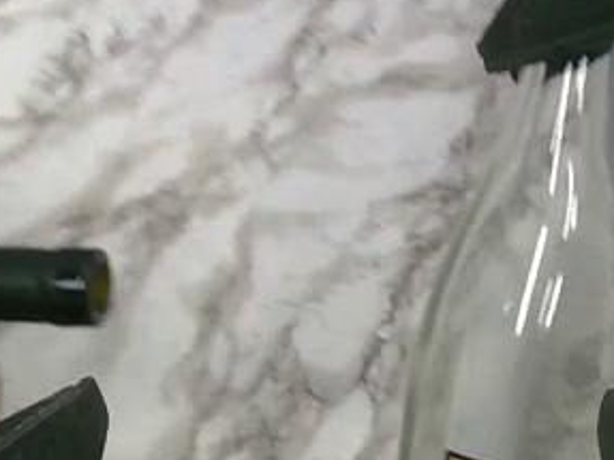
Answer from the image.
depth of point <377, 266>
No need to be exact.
About 49 centimetres

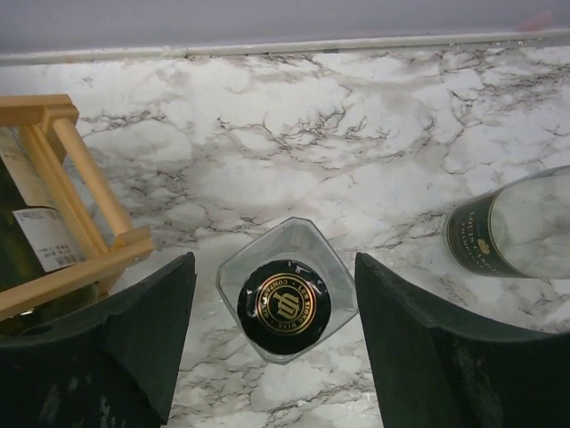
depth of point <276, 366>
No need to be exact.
About 37 centimetres

